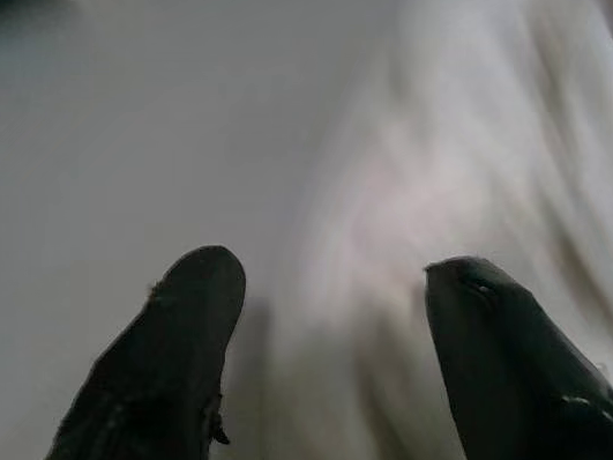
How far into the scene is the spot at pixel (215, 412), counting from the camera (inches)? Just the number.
3.2
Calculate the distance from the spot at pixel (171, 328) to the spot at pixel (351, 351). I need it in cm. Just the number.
7.0
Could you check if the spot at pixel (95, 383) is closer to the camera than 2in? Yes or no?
No.
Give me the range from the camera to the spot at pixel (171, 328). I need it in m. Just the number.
0.070
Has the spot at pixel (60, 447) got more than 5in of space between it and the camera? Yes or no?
No.
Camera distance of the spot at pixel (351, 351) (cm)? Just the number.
12.9
